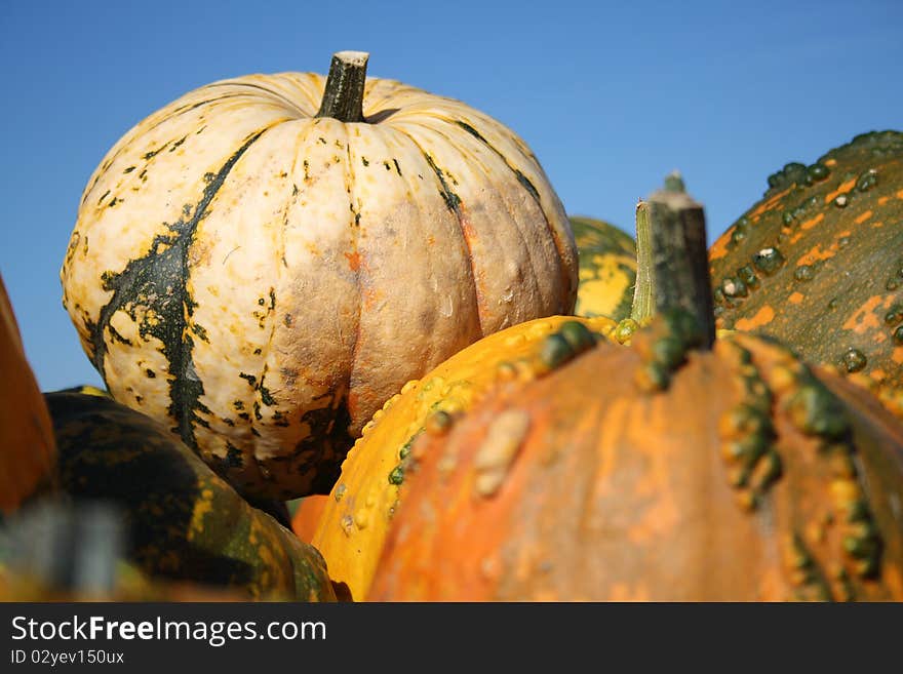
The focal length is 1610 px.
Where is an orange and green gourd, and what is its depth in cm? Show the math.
Location: (420, 418)
Opposite edges: (315, 544), (571, 316)
Span in pixels = √((571 − 315)² + (544 − 316)²) = 343 px
Physical span ≈ 9.3 cm
Distance from the camera = focal length × physical span ÷ span in pixels = 1610 × 9.3 ÷ 343 = 43.7 cm
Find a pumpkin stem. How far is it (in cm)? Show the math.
Location: (674, 258)
Opposite edges: (666, 177), (703, 348)
Span in pixels = √((703 − 666)² + (348 − 177)²) = 175 px
Physical span ≈ 3.6 cm
Distance from the camera = focal length × physical span ÷ span in pixels = 1610 × 3.6 ÷ 175 = 33.1 cm
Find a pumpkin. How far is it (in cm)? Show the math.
Location: (303, 262)
Opposite edges: (81, 331), (549, 184)
Span in pixels = √((549 − 81)² + (331 − 184)²) = 491 px
Physical span ≈ 15.2 cm
Distance from the camera = focal length × physical span ÷ span in pixels = 1610 × 15.2 ÷ 491 = 49.8 cm
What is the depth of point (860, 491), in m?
0.318
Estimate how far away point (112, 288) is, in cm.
50.2
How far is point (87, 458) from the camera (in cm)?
38.8
